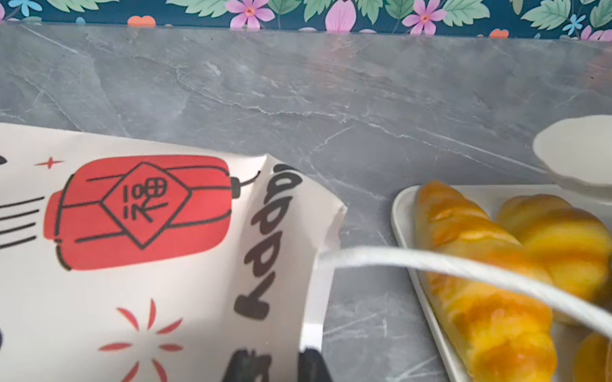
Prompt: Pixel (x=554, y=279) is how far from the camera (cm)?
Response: 31.2 cm

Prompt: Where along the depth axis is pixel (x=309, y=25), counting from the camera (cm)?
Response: 56.6 cm

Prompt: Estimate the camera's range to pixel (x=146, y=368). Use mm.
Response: 111 mm

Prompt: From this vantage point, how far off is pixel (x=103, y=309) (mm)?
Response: 122 mm

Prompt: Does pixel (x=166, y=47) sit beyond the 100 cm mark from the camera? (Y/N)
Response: N

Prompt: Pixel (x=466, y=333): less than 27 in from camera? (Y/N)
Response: Y

